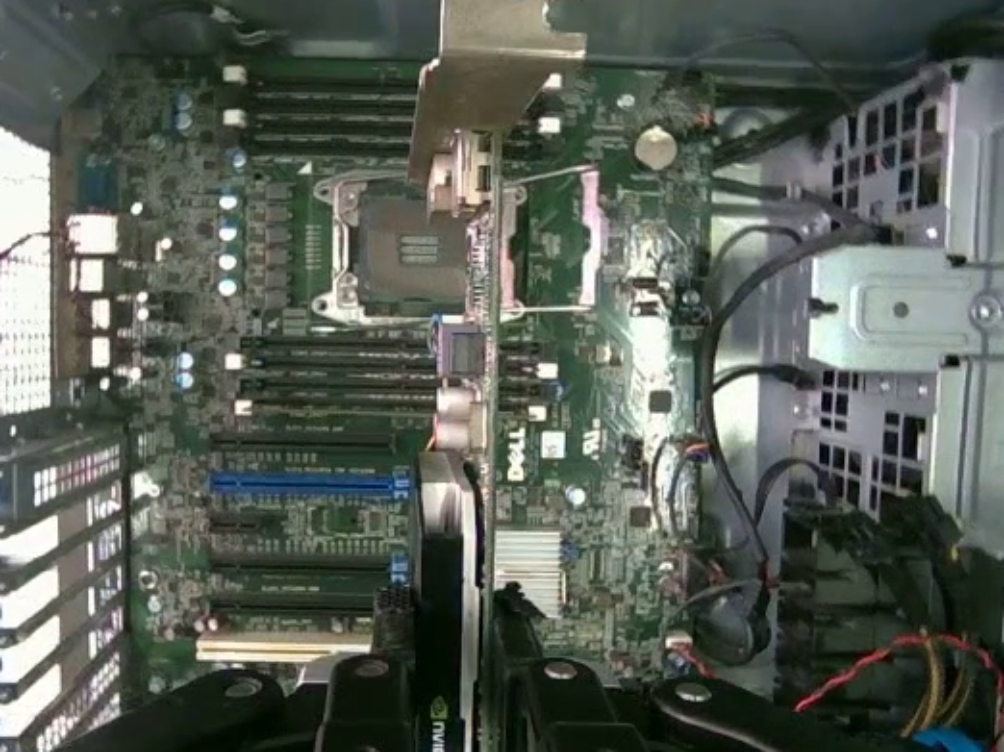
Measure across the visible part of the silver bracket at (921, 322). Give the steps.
Actual size ~ 4.8 cm
Edges: (921, 249), (921, 372)
Size in the image = 372 - 249 = 123 px
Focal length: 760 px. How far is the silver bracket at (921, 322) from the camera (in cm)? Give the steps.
Distance = focal length * actual size / size in the image = 760 * 4.8 / 123 = 29.7 cm
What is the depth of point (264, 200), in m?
0.368
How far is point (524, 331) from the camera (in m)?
0.372
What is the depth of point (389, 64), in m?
0.363
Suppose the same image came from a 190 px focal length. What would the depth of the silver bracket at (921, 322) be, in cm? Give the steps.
Distance = focal length * actual size / size in the image = 190 * 4.8 / 123 = 7.4 cm
